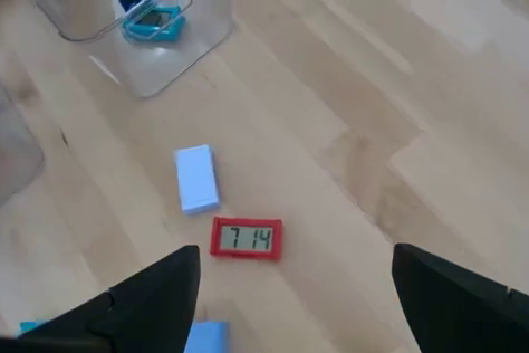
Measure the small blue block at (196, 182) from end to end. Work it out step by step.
Real size: about 6.4 cm
Opposite edges: (191, 147), (201, 211)
Size in pixels = sqrt((201 - 191)^2 + (211 - 147)^2) = 65 px
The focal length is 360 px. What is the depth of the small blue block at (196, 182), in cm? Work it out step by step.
Depth = focal length * real size / size in pixels = 360 * 6.4 / 65 = 35.4 cm
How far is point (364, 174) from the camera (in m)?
0.335
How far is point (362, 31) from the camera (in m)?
0.384
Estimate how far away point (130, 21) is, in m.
0.419
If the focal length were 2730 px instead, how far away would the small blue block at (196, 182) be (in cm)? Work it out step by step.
Depth = focal length * real size / size in pixels = 2730 * 6.4 / 65 = 268.8 cm
